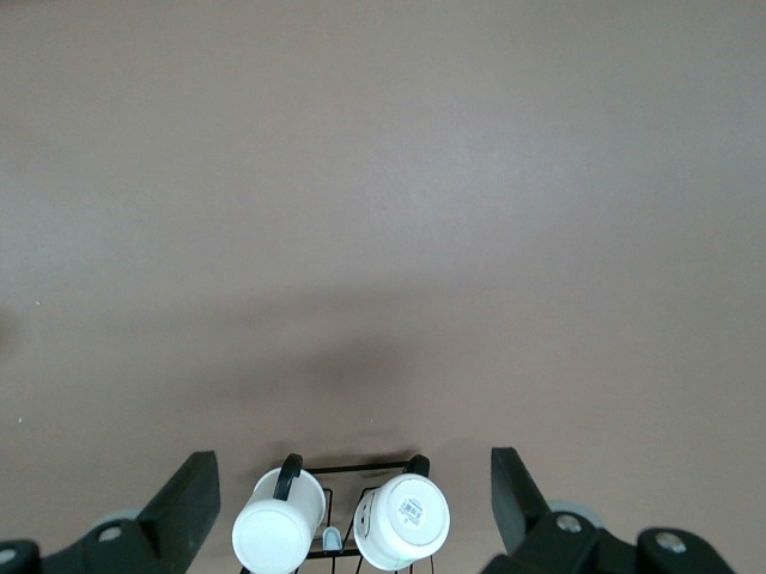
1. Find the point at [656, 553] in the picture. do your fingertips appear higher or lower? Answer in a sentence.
In the picture, the fingertips appear higher than the point at [656, 553].
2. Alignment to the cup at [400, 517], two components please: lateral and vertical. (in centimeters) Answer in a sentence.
The in-plane displacement between the gripper axis and the cup at [400, 517] amounts to 2.9 centimetres to the right and 22.8 centimetres down.
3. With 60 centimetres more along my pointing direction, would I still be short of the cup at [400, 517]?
No.
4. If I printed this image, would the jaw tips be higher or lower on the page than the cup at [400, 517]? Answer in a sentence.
The jaw tips are higher in the image.
